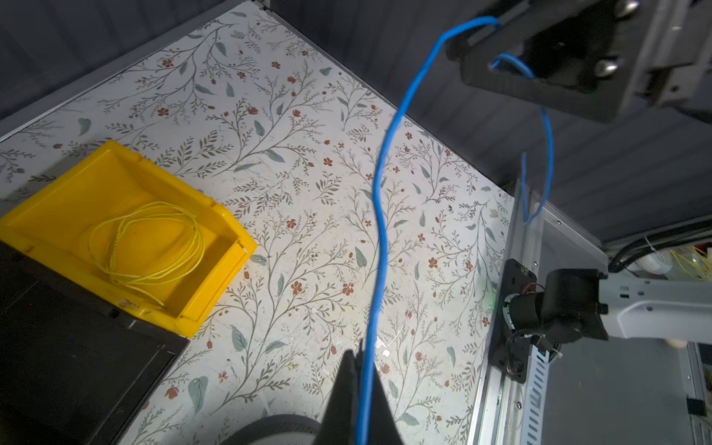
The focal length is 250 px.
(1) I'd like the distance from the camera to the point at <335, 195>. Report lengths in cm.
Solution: 42.6 cm
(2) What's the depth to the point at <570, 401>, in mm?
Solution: 439 mm
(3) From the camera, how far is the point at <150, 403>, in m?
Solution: 0.265 m
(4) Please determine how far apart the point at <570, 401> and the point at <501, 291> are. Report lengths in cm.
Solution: 20.4 cm
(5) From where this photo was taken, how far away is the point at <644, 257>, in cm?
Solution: 58.2 cm
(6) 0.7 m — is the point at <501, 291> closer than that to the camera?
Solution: yes
